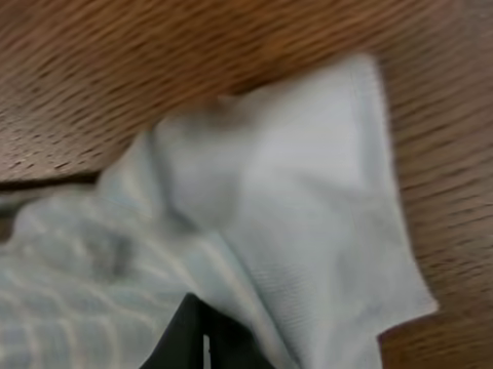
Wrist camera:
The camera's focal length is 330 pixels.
<question>I want to point straight at the garment @ <241, 214>. In my camera view, up or down? Reply in plain English.</question>
<answer>Needs to go up.</answer>
<question>Looking at this photo, what's the depth of the garment @ <241, 214>, in inches? Reply in plain English.</question>
<answer>Approximately 3.4 inches.</answer>
<question>Is the garment @ <241, 214> left or right of the gripper, and by how much, in inches? Reply in plain English.</question>
<answer>Approximately 0.3 inches right.</answer>
